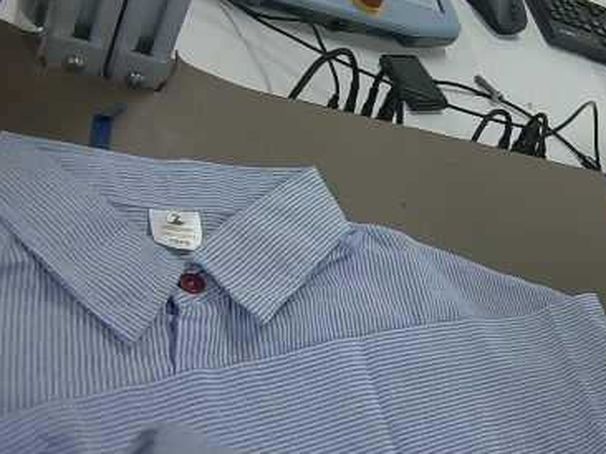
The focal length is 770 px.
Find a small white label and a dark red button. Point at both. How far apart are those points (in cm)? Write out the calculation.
Small white label: pixel (174, 229), depth: about 39.1 cm
Dark red button: pixel (192, 284), depth: about 37.4 cm
Gap across the image: about 3.0 cm
Depth gap = 39.1 - 37.4 = 1.7 cm
Distance = sqrt(gap across the image^2 + depth gap^2) = sqrt(3.0^2 + 1.7^2) = 3.4 cm
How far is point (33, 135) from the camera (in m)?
0.389
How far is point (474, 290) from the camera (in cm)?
47.4
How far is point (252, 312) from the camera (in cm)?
36.3
